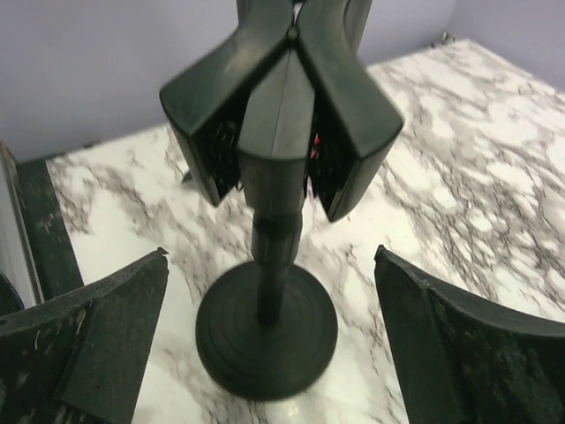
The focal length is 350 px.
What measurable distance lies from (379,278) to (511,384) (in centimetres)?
8.4

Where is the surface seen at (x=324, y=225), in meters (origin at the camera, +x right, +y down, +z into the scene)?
(0.039, 0.011, 0.340)

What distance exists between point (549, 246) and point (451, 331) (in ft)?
1.138

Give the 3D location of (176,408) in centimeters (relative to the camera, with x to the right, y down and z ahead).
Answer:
(-7.4, 13.3, 23.4)

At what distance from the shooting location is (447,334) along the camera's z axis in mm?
85

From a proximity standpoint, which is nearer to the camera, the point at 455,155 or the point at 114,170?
the point at 114,170

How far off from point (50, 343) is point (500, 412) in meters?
0.095

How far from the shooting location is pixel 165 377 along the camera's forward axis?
9.66 inches

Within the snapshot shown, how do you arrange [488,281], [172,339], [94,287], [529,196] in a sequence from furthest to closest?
[529,196], [488,281], [172,339], [94,287]

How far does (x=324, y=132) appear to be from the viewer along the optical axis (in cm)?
8.3

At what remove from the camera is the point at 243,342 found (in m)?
0.252

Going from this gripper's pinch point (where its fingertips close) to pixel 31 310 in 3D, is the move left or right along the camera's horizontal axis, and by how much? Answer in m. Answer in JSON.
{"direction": "left", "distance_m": 0.058}

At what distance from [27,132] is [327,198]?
0.416 metres

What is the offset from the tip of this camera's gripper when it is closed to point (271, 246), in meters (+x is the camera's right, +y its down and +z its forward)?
(0.000, -0.004, 0.020)

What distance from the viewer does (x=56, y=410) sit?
0.078 metres

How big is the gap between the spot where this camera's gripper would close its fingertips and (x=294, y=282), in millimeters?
140

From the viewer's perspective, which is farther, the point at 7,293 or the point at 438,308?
the point at 7,293

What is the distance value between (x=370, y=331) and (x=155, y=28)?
0.378 m

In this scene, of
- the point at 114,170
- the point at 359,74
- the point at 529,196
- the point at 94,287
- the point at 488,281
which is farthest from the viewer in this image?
the point at 529,196

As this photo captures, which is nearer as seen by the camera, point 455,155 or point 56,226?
point 56,226

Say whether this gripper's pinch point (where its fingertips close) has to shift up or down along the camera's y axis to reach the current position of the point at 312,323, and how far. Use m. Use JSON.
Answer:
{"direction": "down", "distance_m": 0.064}

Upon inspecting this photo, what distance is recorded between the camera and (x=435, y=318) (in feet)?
0.300

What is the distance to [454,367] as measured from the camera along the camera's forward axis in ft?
0.268

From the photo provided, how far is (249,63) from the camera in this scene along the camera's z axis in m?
0.080

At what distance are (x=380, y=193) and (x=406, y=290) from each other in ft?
0.892

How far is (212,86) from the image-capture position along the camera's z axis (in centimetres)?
7.8

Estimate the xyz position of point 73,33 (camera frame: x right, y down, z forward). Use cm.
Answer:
(-20.9, -17.9, 33.9)
